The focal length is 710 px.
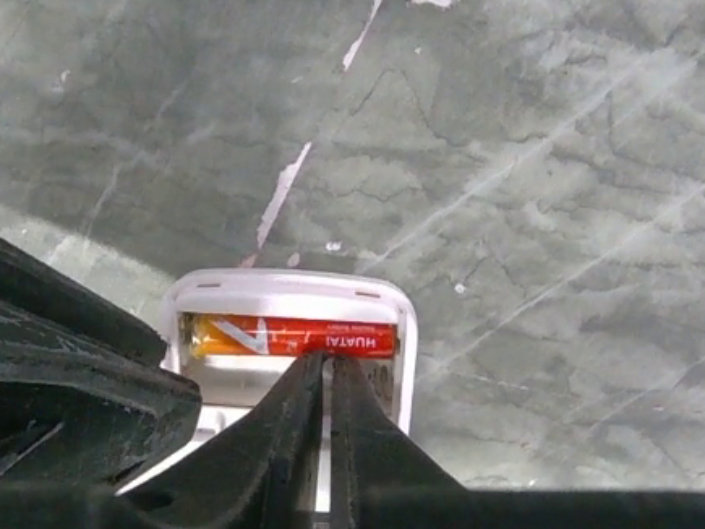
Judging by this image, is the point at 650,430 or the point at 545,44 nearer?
the point at 545,44

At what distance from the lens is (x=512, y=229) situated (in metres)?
0.148

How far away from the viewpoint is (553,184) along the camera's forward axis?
144mm

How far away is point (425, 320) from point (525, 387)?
2.9cm

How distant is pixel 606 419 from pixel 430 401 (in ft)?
0.137

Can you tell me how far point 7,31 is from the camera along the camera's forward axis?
0.137 metres

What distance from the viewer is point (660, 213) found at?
0.476ft

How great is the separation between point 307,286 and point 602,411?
75 millimetres

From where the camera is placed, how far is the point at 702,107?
0.450ft

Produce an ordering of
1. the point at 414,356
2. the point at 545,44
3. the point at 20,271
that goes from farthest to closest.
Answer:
the point at 414,356 → the point at 545,44 → the point at 20,271

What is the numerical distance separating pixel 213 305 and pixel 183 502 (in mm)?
81

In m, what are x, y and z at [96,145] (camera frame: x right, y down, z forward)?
(-0.053, -0.024, 0.145)

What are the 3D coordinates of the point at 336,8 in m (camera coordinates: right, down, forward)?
(-0.003, -0.048, 0.133)

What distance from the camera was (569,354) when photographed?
0.158 metres

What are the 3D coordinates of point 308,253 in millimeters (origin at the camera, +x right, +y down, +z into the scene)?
(-9, -2, 152)

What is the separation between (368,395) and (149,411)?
3.5 cm

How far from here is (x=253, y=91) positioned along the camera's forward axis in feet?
0.458

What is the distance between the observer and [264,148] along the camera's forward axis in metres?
0.144

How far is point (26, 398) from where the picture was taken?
86 mm

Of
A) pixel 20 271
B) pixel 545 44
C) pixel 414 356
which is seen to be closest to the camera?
pixel 20 271

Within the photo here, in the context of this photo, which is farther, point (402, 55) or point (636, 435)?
point (636, 435)

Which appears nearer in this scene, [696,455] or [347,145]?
[347,145]

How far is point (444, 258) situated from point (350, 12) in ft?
0.175
